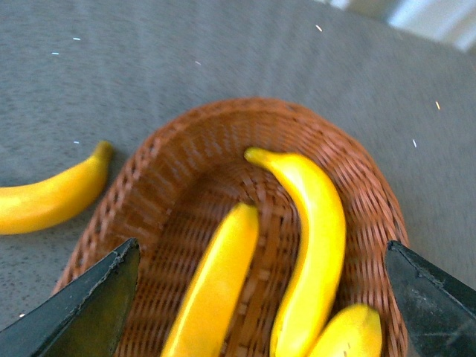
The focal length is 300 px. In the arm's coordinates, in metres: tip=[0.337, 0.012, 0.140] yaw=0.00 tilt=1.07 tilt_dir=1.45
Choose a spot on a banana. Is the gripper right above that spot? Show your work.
Banana: pixel (37, 206)
Going straight down, the gripper lands at: (205, 305)
Offset right in the picture ≈ -0.141 m
Offset up in the picture ≈ 0.072 m
Picture right, in the arm's axes = (cos(yaw), sin(yaw)) = (cos(0.00), sin(0.00)) = (1.000, 0.000)
Picture up, in the arm's axes = (-sin(yaw), cos(yaw)) = (0.000, 1.000)
Move = offset right × picture right + offset up × picture up = -0.141 × (1.000, 0.000) + 0.072 × (0.000, 1.000) = (-0.141, 0.072) m
New position = tip + move = (0.337, 0.012) + (-0.141, 0.072) = (0.196, 0.084) m
Length of the move = √((-0.141)² + 0.072²) = 0.158 m
Lined up (within 0.02 m)? 0.158 ≥ 0.02, so no
